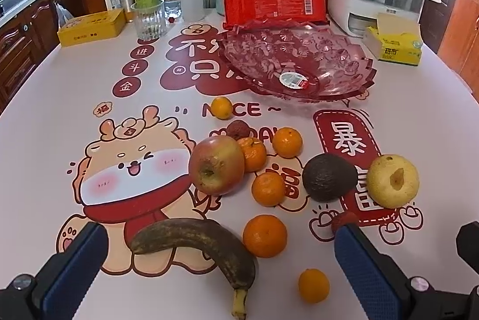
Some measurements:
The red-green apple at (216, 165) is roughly 6 cm across.
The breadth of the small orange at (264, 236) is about 5 cm.
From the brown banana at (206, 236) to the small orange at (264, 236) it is 6 cm.
